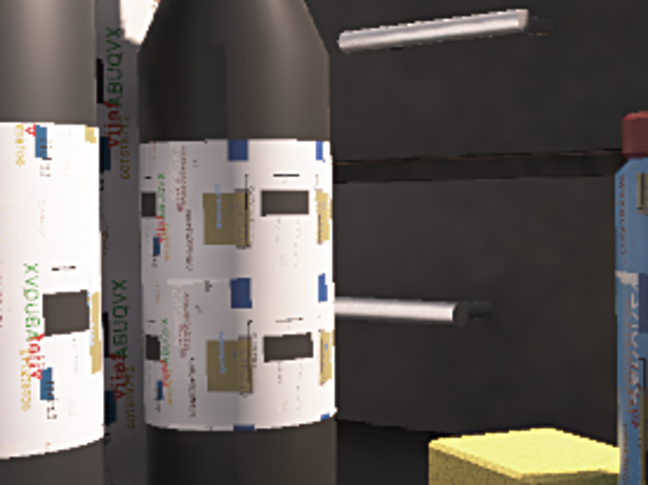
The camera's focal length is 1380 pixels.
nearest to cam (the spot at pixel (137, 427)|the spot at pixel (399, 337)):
spot at pixel (137, 427)
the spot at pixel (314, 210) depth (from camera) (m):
0.548
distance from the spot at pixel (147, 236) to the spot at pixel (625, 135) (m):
0.199
